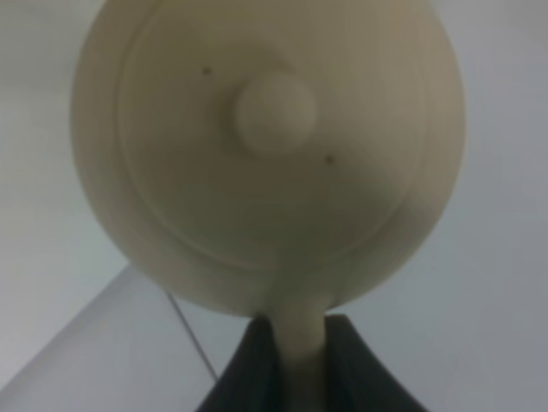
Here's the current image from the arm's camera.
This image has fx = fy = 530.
Find the depth of the spot at pixel (527, 326). In inches, please. Digits only. Answer: 12
Which one is deeper in the image, the spot at pixel (40, 357) or the spot at pixel (495, 344)? Answer: spot at pixel (40, 357)
Find the distance between the spot at pixel (371, 372) and the spot at pixel (520, 292). In inches, please. Digits only. Answer: 10
Say the depth of the spot at pixel (283, 360). In inches, please. Digits only. Answer: 4
